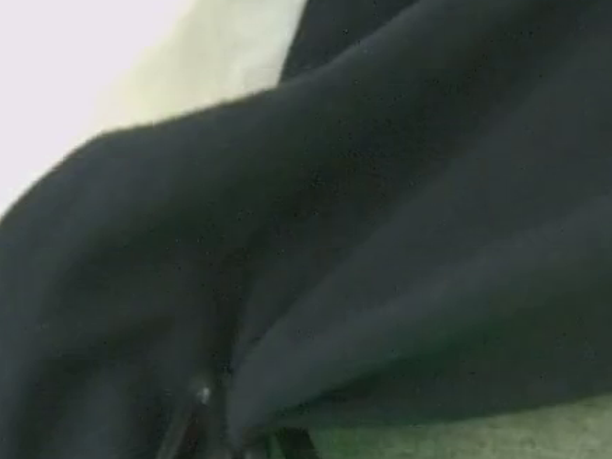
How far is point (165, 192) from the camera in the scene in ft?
0.330

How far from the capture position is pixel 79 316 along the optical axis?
0.322ft

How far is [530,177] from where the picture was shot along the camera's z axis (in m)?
0.118

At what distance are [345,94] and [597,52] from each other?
0.046 metres

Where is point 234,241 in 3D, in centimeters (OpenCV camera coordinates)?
(-1.1, 0.2, 10.7)

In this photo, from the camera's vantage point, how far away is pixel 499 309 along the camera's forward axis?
0.328ft

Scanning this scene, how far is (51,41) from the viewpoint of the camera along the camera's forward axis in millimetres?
130

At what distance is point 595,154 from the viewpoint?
0.119 meters

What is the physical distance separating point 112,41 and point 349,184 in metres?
0.050

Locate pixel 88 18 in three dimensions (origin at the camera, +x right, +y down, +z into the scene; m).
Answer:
(-0.041, -0.039, 0.130)

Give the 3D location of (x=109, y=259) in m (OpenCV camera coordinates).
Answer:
(-0.029, 0.004, 0.099)

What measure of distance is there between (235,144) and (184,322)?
28 millimetres

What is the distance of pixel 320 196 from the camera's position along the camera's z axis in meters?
0.111

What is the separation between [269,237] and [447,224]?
0.094 feet

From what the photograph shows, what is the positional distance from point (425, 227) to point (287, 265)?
0.075 ft

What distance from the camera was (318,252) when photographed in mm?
112

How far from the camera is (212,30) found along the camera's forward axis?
12.5 centimetres
